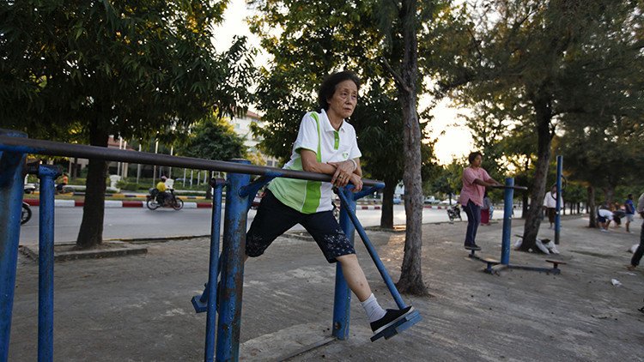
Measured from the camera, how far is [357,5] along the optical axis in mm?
8117

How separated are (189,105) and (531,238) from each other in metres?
7.03

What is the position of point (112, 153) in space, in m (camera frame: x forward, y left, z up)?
(1.44, 0.72, 0.09)

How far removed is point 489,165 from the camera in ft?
67.7

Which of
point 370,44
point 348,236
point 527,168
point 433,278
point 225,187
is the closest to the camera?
point 225,187

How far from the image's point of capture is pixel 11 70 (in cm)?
394

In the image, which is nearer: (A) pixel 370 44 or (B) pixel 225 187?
(B) pixel 225 187

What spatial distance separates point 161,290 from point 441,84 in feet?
15.8

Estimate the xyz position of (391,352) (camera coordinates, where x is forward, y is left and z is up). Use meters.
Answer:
(2.66, -0.44, -1.09)

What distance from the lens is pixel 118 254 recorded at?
5.61 m

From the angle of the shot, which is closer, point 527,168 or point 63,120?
point 63,120

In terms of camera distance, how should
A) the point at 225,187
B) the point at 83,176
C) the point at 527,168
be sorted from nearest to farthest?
the point at 225,187, the point at 527,168, the point at 83,176

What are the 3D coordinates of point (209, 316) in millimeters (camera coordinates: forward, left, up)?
(1889, 505, -609)

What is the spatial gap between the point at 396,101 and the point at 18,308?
7.45 metres

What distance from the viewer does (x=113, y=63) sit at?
13.8 feet

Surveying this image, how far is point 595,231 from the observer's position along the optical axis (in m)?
17.0

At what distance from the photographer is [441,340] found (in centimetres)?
293

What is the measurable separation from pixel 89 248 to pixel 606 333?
19.3 ft

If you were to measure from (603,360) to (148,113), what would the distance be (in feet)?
17.1

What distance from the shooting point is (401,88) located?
458 cm

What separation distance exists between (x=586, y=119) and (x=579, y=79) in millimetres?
1291

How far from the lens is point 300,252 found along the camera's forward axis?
267 inches
